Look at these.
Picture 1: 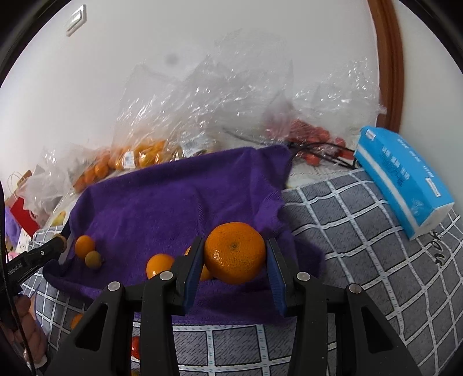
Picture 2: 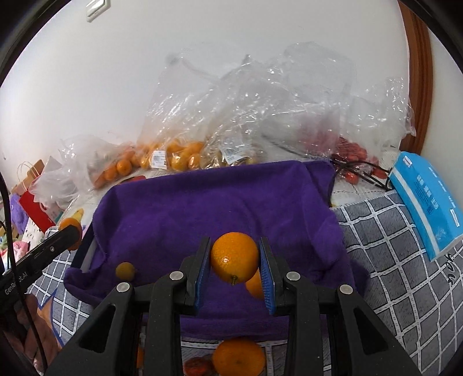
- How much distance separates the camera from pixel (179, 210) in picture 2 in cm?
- Close to 25.0 cm.
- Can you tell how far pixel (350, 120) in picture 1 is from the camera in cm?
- Estimated at 27.6 cm.
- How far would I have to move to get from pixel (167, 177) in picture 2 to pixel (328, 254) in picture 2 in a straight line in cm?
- Around 24.1 cm, point to point.
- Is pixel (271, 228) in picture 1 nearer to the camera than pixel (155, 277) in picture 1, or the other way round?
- Should be pixel (155, 277) in picture 1.
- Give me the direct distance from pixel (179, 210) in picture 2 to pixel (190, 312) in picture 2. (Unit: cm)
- About 19.7 cm, straight-line.
